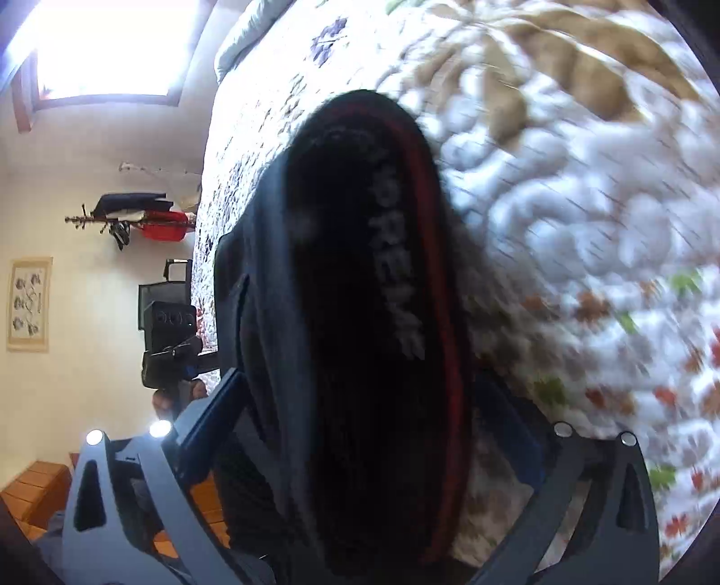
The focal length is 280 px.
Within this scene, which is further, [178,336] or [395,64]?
[178,336]

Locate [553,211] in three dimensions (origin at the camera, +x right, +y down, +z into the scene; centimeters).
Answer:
(6.8, -3.0, 7.7)

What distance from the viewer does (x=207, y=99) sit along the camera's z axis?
1.61 m

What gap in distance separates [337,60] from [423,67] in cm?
14.5

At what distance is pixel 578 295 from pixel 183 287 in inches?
103.65

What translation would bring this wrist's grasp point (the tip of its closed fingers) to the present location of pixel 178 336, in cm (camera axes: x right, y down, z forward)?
(-22.9, 1.5, 15.8)

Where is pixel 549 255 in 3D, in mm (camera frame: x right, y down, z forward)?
(66, -14, 80)

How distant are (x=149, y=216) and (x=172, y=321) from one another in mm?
2314

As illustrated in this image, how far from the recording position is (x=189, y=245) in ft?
7.62

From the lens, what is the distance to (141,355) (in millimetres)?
1848

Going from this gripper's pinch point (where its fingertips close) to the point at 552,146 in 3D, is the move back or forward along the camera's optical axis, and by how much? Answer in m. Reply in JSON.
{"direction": "back", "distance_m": 0.058}

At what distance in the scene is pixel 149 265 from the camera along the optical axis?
2032 millimetres

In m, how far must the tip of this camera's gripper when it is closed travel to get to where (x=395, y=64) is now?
0.18

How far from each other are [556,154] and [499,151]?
0.02 metres

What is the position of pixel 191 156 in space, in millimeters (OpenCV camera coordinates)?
(-1766, -1444, 2197)

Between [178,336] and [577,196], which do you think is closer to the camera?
[577,196]

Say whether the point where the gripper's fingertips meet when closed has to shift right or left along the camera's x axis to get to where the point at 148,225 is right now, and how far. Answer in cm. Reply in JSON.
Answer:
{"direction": "left", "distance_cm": 188.5}

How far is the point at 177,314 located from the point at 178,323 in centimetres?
1.2

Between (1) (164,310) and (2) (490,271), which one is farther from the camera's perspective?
(1) (164,310)

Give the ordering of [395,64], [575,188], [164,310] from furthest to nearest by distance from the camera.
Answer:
[164,310]
[395,64]
[575,188]

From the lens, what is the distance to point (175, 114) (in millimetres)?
1617

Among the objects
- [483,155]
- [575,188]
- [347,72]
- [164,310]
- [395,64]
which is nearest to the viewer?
[575,188]

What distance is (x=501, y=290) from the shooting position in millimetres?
96

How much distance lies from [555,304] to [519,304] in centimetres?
1.4

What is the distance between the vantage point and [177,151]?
2051 millimetres

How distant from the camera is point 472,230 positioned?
0.341 ft

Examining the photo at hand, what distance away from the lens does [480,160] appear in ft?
0.32
